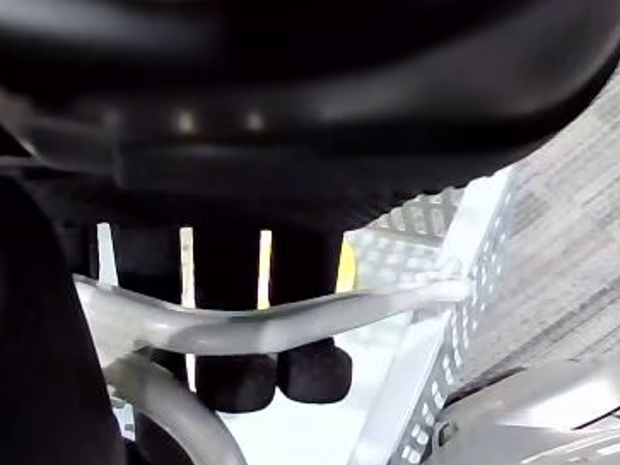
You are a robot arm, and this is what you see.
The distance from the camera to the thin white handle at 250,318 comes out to 0.093 m.
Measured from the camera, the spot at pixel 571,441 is 0.185 m away.
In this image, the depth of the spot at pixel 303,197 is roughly 0.068 m.
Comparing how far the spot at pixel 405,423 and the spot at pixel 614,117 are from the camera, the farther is the spot at pixel 614,117.
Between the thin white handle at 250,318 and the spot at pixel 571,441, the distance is 0.148 m.
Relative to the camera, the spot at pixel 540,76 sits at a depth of 0.061 m.
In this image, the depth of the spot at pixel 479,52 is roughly 0.055 m.
